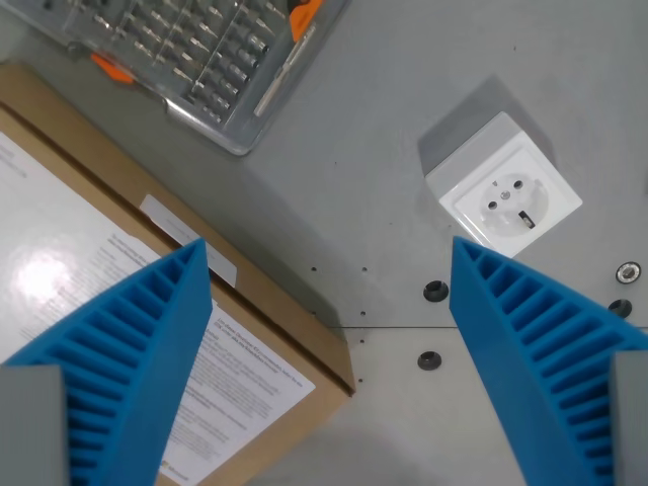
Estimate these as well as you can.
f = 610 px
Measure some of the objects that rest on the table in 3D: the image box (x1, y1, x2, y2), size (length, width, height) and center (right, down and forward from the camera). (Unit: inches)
- white power socket: [426, 112, 582, 257], [2.6, 2.4, 1.9], [4.3, -1.4, 15.1] in

